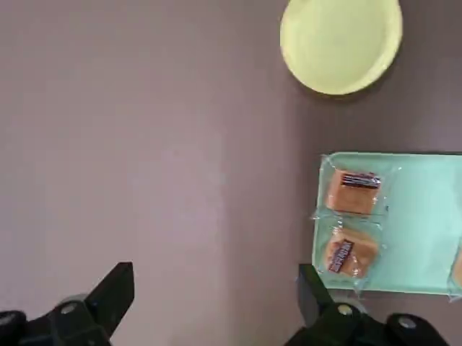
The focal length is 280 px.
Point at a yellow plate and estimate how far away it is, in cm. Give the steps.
Position in the image: (339, 43)
Opposite edges: (281, 47), (398, 47)
Span in pixels = 398 - 281 = 117 px
Physical span ≈ 18.4 cm
Depth = focal length * physical span / span in pixels = 280 * 18.4 / 117 = 44.0 cm
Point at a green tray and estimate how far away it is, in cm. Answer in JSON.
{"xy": [422, 231], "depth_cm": 51.0}
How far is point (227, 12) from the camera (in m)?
0.461
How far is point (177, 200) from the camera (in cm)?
53.3
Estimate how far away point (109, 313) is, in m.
0.114
